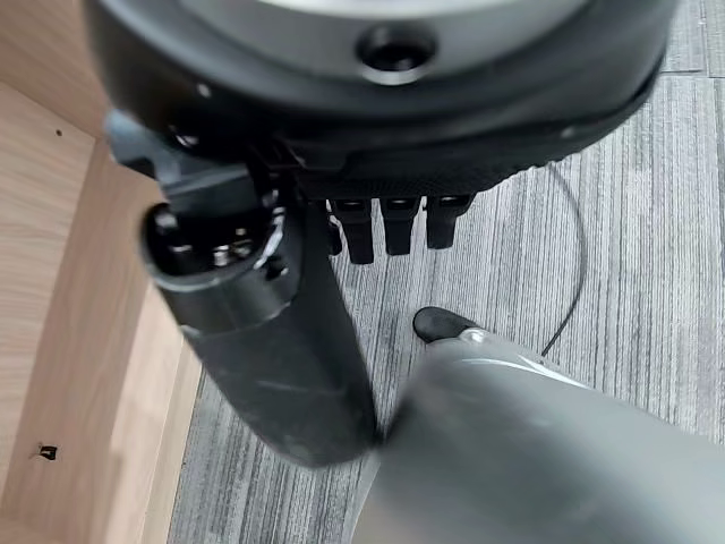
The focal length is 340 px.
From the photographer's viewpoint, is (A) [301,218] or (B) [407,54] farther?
(A) [301,218]

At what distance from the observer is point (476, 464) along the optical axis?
0.13 m

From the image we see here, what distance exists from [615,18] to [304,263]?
0.06 metres

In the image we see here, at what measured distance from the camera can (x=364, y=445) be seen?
11.0cm

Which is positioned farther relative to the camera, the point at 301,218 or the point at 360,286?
the point at 360,286

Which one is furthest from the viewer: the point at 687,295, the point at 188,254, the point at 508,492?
the point at 687,295

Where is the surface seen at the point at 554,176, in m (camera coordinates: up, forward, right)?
(0.182, 0.586, 0.328)

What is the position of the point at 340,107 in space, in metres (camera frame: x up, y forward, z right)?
(0.026, 0.050, -0.003)

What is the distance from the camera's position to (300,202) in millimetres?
72

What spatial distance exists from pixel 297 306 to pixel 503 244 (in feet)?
1.90

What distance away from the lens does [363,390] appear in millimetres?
101

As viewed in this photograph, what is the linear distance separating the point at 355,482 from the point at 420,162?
61.7cm

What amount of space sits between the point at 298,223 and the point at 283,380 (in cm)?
3.8

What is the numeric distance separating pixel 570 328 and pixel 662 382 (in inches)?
5.52

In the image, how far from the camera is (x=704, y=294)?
510mm

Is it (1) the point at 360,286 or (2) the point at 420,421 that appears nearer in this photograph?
(2) the point at 420,421

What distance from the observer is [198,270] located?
6.9cm

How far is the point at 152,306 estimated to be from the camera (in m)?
0.63

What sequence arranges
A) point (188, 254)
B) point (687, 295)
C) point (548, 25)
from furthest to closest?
point (687, 295), point (188, 254), point (548, 25)

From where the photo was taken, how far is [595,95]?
55mm

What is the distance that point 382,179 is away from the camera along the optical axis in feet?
0.23

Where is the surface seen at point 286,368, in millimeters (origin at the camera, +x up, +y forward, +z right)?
(-20, 81, -18)

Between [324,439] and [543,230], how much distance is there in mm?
586
